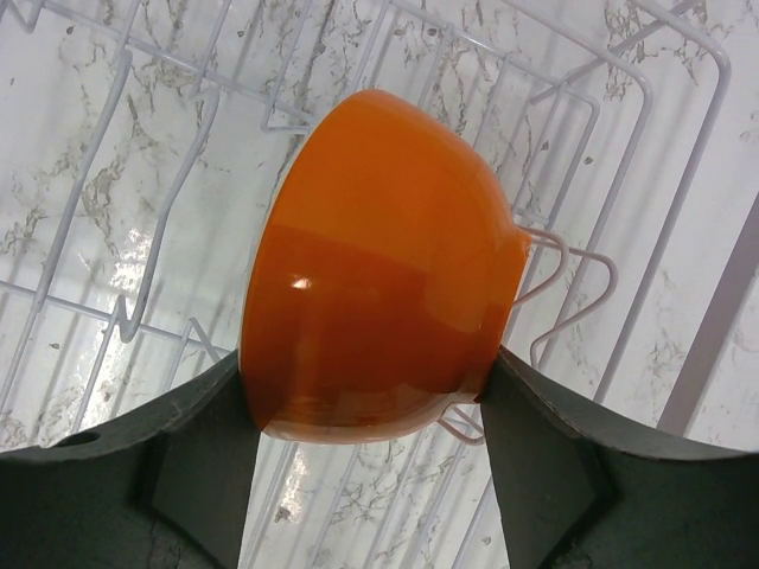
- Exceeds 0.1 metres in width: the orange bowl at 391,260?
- No.
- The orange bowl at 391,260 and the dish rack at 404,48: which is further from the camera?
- The dish rack.
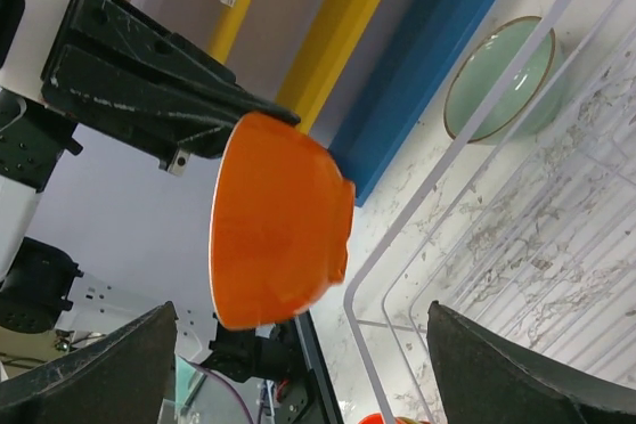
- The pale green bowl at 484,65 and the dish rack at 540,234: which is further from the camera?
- The pale green bowl.
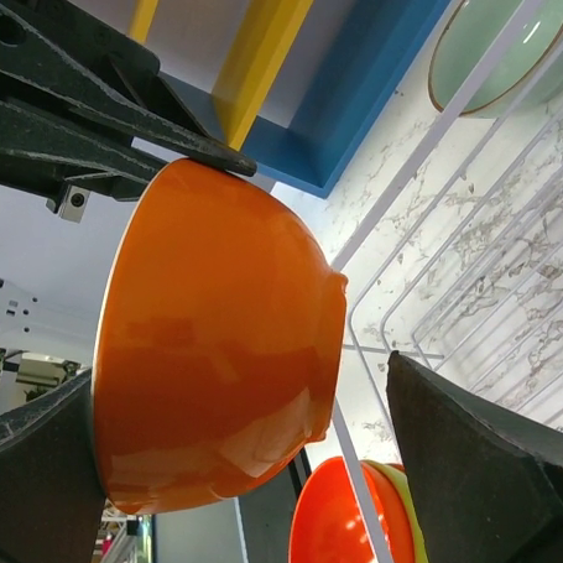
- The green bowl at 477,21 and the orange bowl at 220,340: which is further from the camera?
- The green bowl.
